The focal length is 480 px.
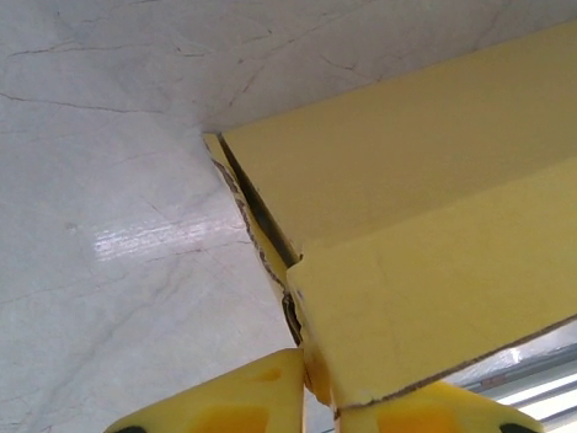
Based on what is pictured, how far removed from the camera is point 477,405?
6.8 cm

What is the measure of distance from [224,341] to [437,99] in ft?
0.527

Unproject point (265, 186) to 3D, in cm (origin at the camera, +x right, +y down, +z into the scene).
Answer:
(-0.7, -1.0, 15.1)

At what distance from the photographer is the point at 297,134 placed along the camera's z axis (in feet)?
0.607

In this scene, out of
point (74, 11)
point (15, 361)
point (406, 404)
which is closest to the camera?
point (406, 404)

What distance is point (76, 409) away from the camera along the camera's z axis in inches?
9.82

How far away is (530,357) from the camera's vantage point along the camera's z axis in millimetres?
342

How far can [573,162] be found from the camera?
0.119 metres

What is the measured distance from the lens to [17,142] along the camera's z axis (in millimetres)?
188

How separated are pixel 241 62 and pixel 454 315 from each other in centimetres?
14.5

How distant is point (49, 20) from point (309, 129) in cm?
10.1

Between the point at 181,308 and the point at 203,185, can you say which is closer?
the point at 203,185

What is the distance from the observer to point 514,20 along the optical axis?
22.1 centimetres

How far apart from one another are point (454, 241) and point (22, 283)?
18.6 cm

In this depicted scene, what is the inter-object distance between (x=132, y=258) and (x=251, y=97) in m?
0.090

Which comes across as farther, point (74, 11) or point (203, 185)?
point (203, 185)

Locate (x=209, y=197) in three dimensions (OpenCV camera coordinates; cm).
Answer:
(-3.5, -0.9, 21.9)

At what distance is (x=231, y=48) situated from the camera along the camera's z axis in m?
0.193

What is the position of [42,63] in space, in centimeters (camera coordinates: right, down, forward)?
(-9.0, -5.6, 17.8)

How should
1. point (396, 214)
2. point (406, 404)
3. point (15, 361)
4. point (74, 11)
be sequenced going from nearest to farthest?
point (406, 404) < point (396, 214) < point (74, 11) < point (15, 361)

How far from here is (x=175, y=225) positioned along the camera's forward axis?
22.1cm

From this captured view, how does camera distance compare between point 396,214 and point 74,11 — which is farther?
point 74,11

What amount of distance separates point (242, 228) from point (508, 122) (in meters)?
0.128
